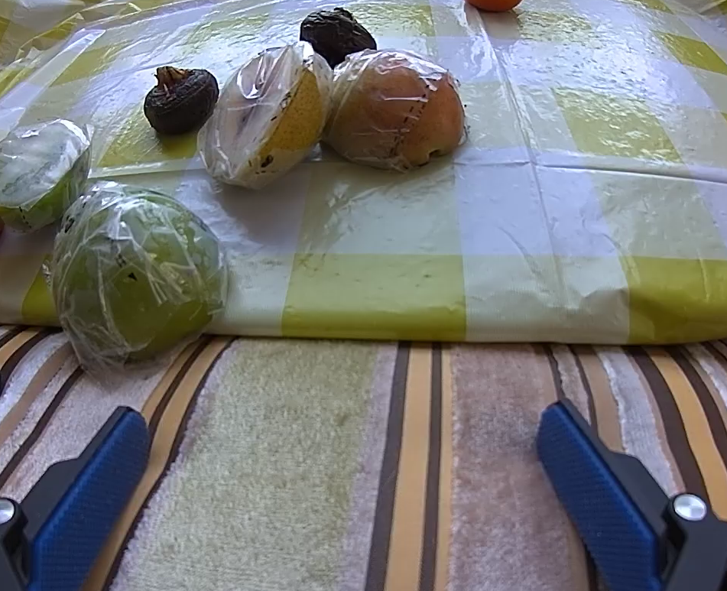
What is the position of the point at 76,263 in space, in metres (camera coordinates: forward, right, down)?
(0.123, -0.086, -0.009)

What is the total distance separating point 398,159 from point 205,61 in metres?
0.166

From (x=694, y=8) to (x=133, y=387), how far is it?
0.505m

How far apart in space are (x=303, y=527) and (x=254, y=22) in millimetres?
315

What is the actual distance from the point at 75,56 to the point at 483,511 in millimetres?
419

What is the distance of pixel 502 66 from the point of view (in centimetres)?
22.5

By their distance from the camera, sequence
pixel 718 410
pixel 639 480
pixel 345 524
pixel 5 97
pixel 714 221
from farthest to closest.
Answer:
pixel 5 97 > pixel 714 221 > pixel 718 410 > pixel 345 524 > pixel 639 480

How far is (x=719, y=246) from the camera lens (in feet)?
0.488

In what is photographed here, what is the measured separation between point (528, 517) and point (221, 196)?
15.7 cm

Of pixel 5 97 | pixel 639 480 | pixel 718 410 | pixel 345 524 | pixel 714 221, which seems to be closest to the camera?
pixel 639 480

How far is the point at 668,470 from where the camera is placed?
0.348 feet

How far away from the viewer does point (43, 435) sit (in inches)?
4.47

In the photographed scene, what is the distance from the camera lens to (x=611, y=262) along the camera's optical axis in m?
0.148

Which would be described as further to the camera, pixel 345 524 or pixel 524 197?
pixel 524 197

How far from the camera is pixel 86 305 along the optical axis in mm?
123

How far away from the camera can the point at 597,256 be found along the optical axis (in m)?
0.151

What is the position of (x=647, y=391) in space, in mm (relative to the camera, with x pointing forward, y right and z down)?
(127, 90, 31)

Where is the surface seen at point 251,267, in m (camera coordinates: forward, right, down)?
(0.159, -0.038, -0.010)

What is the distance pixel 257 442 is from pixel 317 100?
11.5 cm

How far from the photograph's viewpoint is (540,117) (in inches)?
7.77

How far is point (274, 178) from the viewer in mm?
168

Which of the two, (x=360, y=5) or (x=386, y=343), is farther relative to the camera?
(x=360, y=5)
